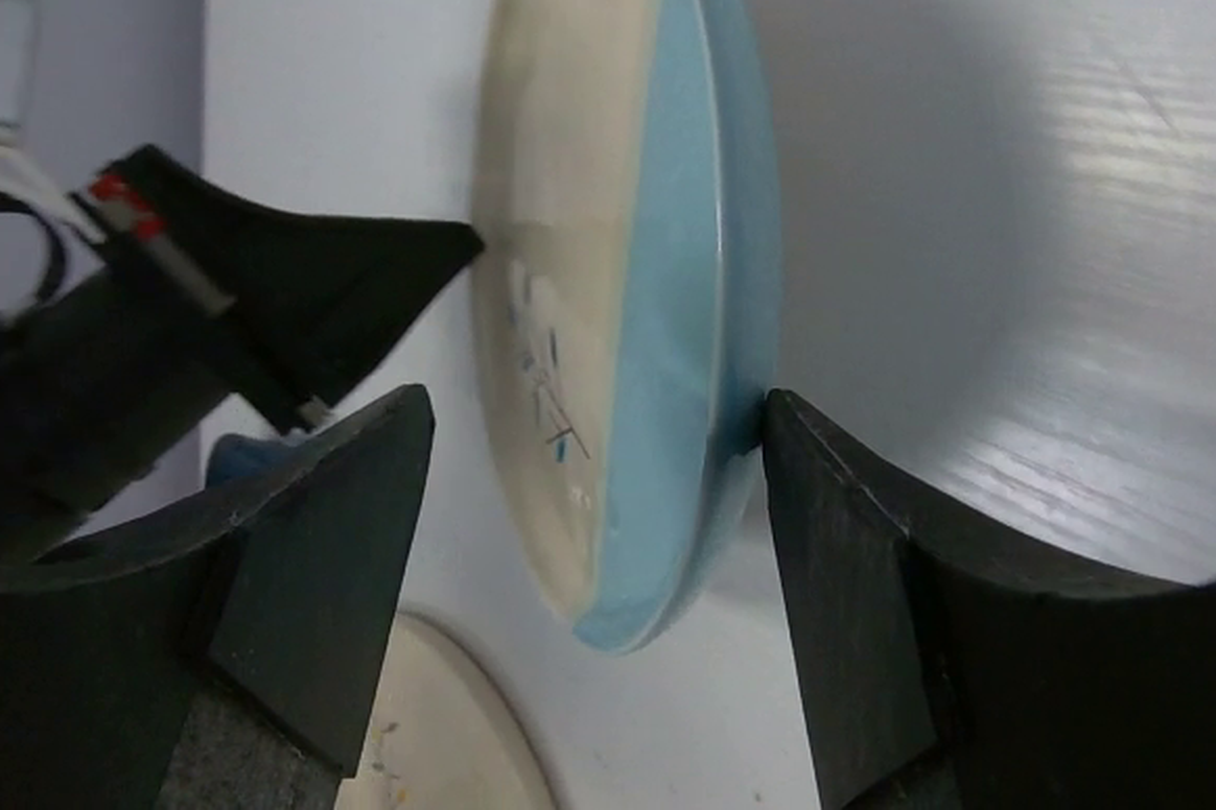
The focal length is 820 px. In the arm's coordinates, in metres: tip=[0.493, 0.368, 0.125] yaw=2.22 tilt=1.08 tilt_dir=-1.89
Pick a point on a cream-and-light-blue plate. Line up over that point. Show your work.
Cream-and-light-blue plate: at (575, 205)
Where the gripper would land: (863, 360)
Offset right in the image ≈ -0.082 m
Offset up in the image ≈ 0.042 m
Image right, in the arm's axes = (cos(yaw), sin(yaw)) = (cos(2.22), sin(2.22)) = (-0.605, 0.797)
Image up, in the arm's axes = (-sin(yaw), cos(yaw)) = (-0.797, -0.605)
Move = offset right × image right + offset up × image up = -0.082 × (-0.605, 0.797) + 0.042 × (-0.797, -0.605) = (0.016, -0.091) m
Goal = tip + move = (0.493, 0.368) + (0.016, -0.091) = (0.509, 0.277) m
Length of the move = √(0.016² + (-0.091)²) = 0.092 m
Lined up before the move (within 0.02 m)? 0.092 ≥ 0.02, so no
